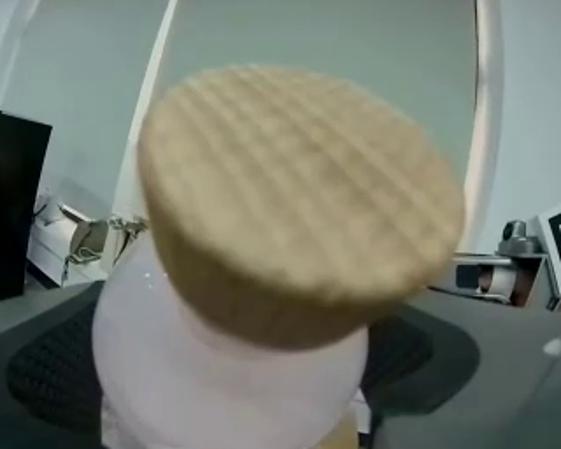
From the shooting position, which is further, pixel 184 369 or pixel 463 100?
pixel 463 100

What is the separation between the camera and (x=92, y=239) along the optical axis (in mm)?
1237

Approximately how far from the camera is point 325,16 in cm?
108.8

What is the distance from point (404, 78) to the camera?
1096 mm

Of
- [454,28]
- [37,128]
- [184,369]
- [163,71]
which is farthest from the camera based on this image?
[163,71]

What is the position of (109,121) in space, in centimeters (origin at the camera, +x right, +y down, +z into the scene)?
(-107.2, -60.8, 135.1)

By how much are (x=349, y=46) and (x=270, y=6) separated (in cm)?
49.1

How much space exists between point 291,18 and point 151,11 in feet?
3.116

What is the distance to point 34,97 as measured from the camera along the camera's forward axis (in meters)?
1.401

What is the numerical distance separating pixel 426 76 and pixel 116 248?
1.733 meters

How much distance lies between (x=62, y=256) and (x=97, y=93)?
109.4cm

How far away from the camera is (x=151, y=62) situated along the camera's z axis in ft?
4.103

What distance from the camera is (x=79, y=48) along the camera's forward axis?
1291mm

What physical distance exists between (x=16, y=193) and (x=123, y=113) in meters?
0.785

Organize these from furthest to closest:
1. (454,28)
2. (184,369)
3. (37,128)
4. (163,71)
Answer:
(163,71), (454,28), (37,128), (184,369)

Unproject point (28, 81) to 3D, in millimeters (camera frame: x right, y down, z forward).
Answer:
(-2129, -1102, 1389)

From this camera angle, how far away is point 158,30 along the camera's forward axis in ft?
3.964

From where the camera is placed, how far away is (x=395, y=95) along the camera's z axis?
1.117m

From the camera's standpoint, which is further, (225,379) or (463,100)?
(463,100)

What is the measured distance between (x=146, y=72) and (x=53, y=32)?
1250 millimetres

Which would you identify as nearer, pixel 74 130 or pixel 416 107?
pixel 416 107

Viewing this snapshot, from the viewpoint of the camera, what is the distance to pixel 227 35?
1171 mm

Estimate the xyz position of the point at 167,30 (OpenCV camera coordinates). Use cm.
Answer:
(-65.6, -114.8, 120.1)
